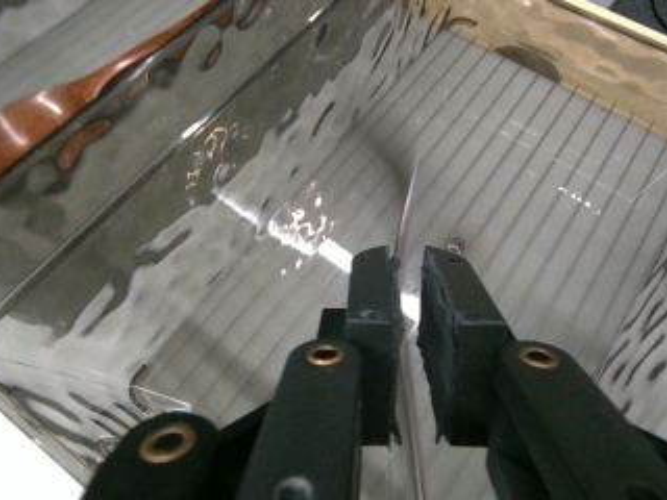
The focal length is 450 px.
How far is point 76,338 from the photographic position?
5.59 inches

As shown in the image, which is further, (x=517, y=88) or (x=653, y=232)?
(x=517, y=88)

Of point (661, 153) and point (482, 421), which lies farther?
point (661, 153)

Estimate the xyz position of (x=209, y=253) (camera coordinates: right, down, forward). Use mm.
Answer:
(-48, 1, 181)

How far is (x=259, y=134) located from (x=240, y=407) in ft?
0.338

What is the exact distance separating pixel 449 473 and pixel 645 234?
135 millimetres

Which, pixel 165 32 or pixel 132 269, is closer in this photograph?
pixel 132 269

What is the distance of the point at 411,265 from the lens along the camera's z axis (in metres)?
0.193

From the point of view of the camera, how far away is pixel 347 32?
0.176m

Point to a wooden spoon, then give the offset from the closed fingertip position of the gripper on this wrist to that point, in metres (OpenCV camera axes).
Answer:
(32, 117), offset (-0.155, -0.070, 0.106)

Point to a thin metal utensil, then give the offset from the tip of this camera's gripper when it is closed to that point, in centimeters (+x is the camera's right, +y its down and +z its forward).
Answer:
[409, 198], offset (2.0, -3.2, 9.4)

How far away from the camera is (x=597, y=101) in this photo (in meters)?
0.224

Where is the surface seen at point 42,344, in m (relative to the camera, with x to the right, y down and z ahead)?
(-0.080, 0.026, 0.129)

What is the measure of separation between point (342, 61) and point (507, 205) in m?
0.096

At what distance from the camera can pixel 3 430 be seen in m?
0.177

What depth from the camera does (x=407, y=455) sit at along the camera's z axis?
164 millimetres

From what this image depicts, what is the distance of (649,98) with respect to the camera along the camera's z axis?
212 mm

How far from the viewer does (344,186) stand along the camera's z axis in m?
0.210

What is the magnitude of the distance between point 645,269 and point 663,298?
34 mm
